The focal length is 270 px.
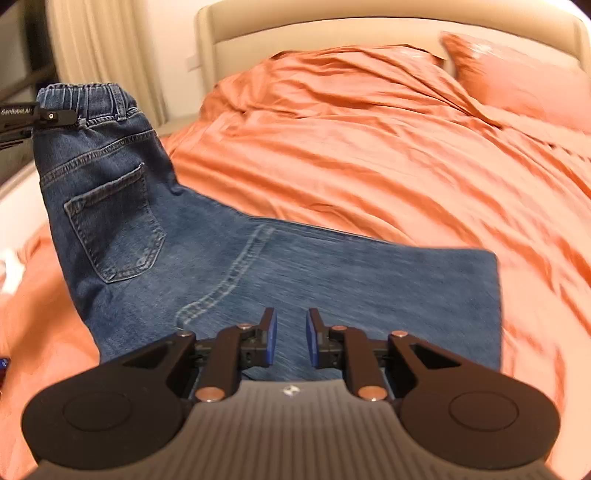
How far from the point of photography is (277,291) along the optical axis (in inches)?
11.47

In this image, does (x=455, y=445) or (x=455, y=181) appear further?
(x=455, y=181)

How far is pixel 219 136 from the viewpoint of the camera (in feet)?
2.362

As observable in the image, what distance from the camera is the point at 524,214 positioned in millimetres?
300

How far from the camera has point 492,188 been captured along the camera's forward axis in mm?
356

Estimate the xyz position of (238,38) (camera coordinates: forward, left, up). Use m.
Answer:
(1.067, 0.276, 1.050)

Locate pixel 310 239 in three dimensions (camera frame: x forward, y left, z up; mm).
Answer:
(342, -22, 11)

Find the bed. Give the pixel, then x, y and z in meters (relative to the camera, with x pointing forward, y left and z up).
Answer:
(369, 155), at (0.495, -0.146, 0.178)

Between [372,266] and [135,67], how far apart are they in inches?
71.43

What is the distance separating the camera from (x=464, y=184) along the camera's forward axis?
369 millimetres

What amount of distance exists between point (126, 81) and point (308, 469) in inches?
71.59

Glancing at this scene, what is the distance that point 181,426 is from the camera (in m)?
0.045

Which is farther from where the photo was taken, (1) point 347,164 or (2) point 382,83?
(2) point 382,83

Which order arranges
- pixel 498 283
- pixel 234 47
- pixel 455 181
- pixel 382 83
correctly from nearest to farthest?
pixel 498 283 < pixel 455 181 < pixel 382 83 < pixel 234 47

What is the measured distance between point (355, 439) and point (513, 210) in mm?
420

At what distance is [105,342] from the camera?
231 millimetres

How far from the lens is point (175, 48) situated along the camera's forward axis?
128.3 centimetres

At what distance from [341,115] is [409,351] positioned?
723mm
